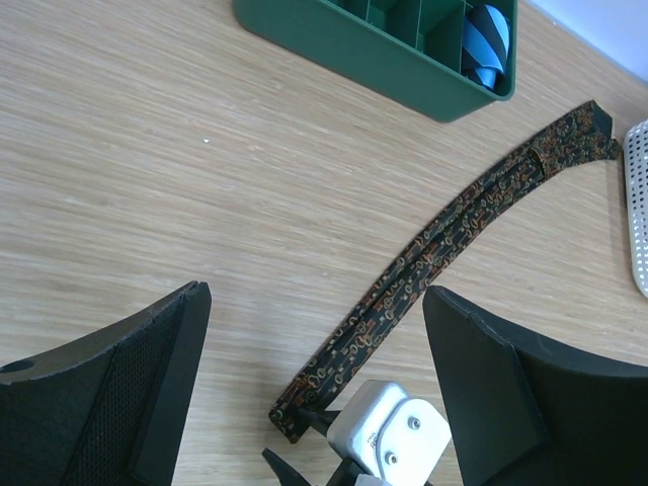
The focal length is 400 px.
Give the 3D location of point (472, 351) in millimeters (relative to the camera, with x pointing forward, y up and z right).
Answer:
(103, -28, 39)

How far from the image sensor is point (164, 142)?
1.099ft

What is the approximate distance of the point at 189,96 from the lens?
351mm

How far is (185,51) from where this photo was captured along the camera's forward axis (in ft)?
1.166

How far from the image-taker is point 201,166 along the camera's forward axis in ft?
1.134

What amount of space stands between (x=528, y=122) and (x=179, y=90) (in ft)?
1.560

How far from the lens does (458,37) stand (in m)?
0.427

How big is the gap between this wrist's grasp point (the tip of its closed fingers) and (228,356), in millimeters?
210

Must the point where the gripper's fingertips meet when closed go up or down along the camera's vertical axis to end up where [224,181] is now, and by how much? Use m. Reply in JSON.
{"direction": "up", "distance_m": 0.075}

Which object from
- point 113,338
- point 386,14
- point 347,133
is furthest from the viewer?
point 386,14

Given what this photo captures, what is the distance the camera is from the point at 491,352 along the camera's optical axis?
0.092 meters

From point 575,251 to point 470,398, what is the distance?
563 millimetres

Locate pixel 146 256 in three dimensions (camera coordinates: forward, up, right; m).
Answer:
(0.314, -0.009, -0.142)

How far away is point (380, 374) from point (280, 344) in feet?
0.358

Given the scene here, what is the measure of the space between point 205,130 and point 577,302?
0.532m

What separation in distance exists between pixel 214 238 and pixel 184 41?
0.182m

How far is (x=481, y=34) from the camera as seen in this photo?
412mm

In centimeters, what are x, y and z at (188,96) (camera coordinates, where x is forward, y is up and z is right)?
(35.1, 13.2, -12.1)

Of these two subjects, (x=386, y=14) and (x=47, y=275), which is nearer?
(x=47, y=275)

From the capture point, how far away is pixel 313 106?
40.8cm

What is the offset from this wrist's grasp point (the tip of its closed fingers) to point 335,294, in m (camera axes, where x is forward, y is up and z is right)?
(0.235, -0.029, 0.014)

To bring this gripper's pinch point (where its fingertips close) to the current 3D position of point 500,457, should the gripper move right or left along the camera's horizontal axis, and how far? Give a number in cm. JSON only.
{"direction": "right", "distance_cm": 4.3}

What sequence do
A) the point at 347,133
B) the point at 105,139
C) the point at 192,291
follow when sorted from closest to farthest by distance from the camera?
the point at 192,291 → the point at 105,139 → the point at 347,133

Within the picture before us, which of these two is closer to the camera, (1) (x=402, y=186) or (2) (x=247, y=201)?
(2) (x=247, y=201)

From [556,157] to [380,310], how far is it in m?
0.382

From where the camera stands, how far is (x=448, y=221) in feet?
1.501

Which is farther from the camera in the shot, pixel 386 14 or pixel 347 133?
pixel 386 14
